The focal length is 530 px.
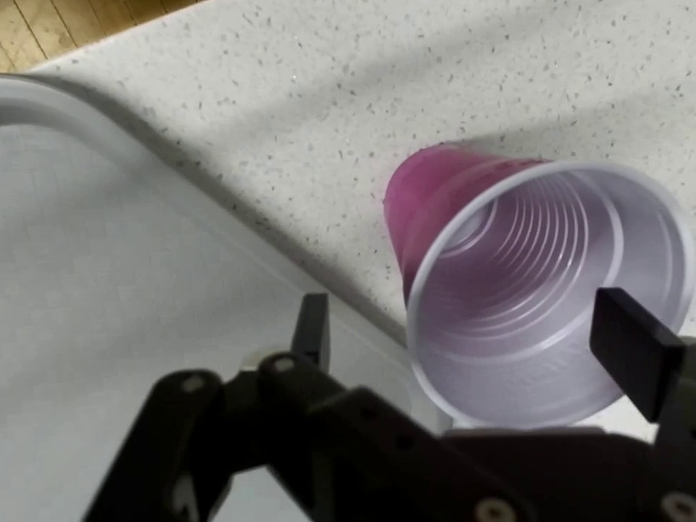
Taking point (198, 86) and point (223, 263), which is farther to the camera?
point (223, 263)

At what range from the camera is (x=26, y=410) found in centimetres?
27.9

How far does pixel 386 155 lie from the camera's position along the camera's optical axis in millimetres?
252

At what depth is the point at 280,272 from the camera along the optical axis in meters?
0.262

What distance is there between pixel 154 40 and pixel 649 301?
21.1 cm

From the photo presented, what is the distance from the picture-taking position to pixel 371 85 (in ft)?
0.782

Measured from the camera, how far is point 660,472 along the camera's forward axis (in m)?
0.076

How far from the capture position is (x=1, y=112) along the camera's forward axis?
221 millimetres

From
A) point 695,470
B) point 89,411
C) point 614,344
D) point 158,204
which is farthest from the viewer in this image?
point 89,411

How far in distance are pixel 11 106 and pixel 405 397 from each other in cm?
23.9

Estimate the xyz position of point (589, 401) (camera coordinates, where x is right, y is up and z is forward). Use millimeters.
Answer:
(79, -46, 173)

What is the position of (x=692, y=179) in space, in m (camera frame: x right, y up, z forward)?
(0.183, 0.043, 0.279)

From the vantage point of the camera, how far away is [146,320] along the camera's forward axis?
26.8 cm

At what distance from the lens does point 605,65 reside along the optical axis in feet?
0.817

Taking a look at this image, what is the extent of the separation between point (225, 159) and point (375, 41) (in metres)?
0.084

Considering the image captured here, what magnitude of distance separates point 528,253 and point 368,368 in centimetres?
11.4

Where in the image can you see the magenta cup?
[427,195]

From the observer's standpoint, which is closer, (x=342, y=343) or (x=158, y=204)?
(x=158, y=204)
